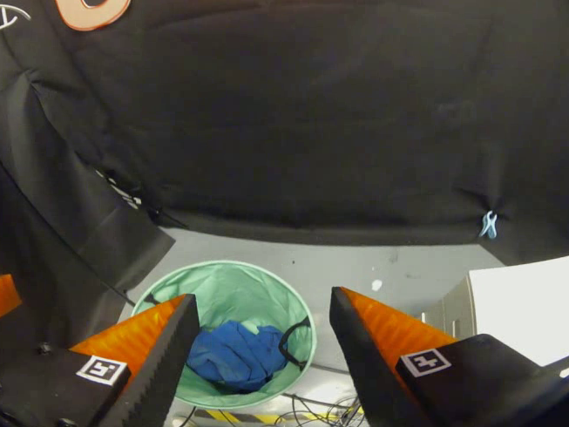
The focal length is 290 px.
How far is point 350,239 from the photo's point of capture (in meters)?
1.249

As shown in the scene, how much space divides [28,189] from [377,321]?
41.70 inches

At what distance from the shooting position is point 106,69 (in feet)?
1.944

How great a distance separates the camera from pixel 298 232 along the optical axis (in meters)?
1.256

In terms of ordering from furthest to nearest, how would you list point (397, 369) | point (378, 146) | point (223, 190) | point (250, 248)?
point (250, 248) > point (223, 190) > point (378, 146) > point (397, 369)

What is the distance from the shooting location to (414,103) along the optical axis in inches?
26.25

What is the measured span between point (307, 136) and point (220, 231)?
73.1cm

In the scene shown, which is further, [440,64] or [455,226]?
[455,226]

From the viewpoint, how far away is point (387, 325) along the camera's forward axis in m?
0.116

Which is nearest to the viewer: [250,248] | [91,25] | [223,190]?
[91,25]

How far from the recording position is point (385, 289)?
43.30 inches

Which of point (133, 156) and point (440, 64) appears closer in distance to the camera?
point (440, 64)

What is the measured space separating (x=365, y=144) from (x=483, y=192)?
1.864 feet

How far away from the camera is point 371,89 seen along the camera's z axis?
2.139ft

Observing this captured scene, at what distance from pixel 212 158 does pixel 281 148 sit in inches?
9.61

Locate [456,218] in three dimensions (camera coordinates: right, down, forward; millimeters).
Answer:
(733, 46, 1037)

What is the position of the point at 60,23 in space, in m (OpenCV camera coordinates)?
(-0.613, -0.578, 0.404)

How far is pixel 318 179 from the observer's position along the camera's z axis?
963 mm

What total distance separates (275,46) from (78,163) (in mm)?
791

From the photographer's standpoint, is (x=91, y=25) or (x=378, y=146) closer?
(x=91, y=25)

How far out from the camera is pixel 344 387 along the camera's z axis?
751 millimetres

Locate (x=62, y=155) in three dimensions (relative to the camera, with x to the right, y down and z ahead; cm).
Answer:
(-76.5, -20.4, 72.5)

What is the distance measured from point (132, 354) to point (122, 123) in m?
0.930
